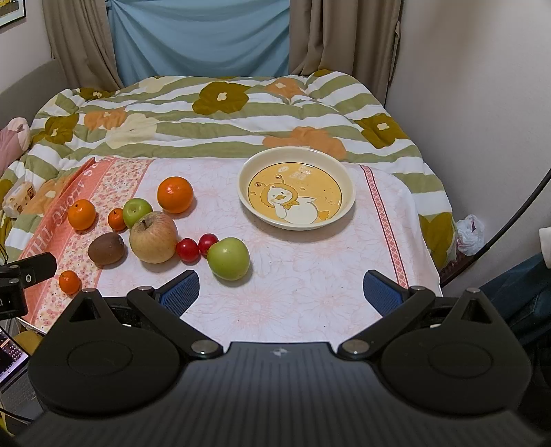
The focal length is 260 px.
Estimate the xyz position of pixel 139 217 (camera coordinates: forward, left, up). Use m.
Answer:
(0.355, 0.215, -0.007)

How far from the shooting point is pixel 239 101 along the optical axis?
98.6 cm

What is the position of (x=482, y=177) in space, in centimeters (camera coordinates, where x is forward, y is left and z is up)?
(73.6, -76.4, 13.1)

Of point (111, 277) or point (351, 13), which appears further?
point (351, 13)

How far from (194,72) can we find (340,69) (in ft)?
2.996

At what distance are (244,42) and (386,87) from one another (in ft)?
3.030

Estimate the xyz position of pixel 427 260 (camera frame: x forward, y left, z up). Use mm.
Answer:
(321, -213, -69)

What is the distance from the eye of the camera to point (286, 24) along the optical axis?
1.253m

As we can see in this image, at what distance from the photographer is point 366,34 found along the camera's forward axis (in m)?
1.143

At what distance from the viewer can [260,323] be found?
30.0 cm

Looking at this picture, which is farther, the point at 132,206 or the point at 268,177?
the point at 268,177

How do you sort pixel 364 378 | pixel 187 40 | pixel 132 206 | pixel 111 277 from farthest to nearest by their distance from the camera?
pixel 187 40 > pixel 132 206 > pixel 111 277 > pixel 364 378

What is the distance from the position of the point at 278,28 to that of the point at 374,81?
68.2 centimetres

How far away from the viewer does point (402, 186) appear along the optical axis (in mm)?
460

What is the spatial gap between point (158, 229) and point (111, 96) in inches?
57.96

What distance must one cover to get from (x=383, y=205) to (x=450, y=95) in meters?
0.836

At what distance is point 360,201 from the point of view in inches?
17.75

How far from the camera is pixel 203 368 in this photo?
0.048m

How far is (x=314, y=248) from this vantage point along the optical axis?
381mm

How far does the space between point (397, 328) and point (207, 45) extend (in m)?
1.718

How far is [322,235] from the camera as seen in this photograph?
39.8 cm

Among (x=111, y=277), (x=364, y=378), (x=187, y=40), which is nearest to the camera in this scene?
(x=364, y=378)

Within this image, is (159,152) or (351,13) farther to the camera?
(351,13)
